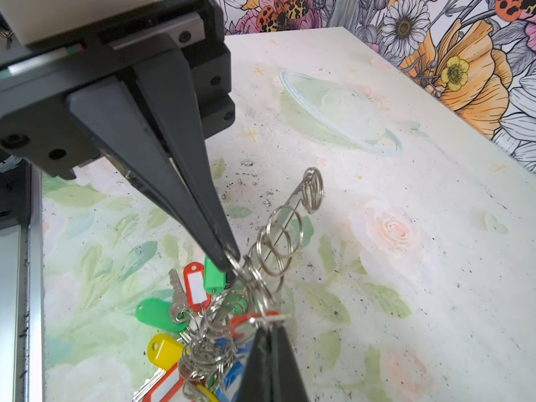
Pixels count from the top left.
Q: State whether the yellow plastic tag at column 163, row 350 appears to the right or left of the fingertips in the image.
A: left
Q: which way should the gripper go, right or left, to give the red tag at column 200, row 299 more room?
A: right
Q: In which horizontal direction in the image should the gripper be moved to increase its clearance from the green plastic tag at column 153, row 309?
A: right
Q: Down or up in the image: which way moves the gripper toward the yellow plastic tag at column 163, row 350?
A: down
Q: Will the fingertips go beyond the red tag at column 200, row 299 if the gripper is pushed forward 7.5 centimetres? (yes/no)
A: no
